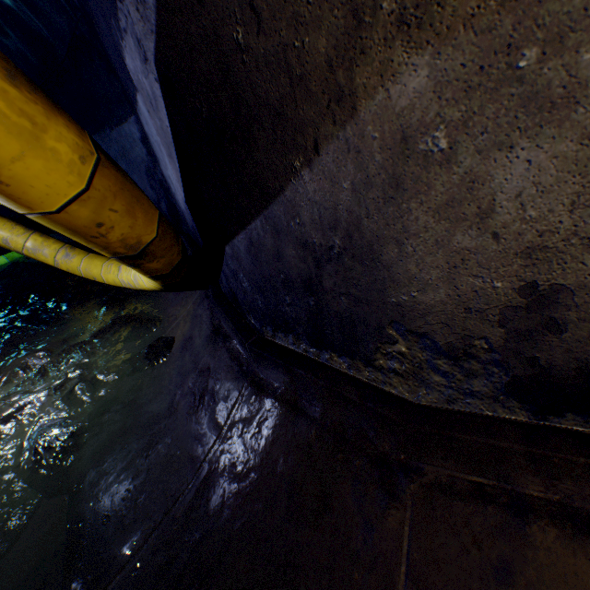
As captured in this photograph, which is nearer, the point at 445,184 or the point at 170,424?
the point at 445,184

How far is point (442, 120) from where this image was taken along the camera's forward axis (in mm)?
652

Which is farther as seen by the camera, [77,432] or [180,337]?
[180,337]

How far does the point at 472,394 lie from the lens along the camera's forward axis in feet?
3.43

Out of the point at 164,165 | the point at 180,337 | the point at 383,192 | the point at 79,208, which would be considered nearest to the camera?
the point at 383,192

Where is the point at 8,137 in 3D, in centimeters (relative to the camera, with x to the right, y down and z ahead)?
(-89, -49, 92)

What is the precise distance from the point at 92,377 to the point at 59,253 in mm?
2732

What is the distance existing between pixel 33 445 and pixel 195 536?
1521 millimetres

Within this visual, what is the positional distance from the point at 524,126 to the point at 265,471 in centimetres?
164

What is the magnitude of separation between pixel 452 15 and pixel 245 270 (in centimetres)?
117

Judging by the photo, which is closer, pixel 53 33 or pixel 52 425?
pixel 52 425

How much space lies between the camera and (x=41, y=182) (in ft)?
3.48

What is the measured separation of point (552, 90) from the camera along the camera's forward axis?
1.85 ft

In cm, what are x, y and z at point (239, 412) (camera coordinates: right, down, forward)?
(-33, 69, 174)

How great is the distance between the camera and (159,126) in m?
1.66

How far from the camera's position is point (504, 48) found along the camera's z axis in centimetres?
56

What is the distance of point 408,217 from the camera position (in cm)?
79

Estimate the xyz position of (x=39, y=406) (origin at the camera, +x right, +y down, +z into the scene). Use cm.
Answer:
(-216, 94, 249)

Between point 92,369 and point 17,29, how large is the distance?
502cm

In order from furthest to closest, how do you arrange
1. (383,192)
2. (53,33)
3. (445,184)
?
(53,33) > (383,192) > (445,184)

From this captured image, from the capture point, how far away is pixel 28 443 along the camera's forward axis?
2.13m

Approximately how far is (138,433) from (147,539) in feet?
2.42

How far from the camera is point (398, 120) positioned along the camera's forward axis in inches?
27.0
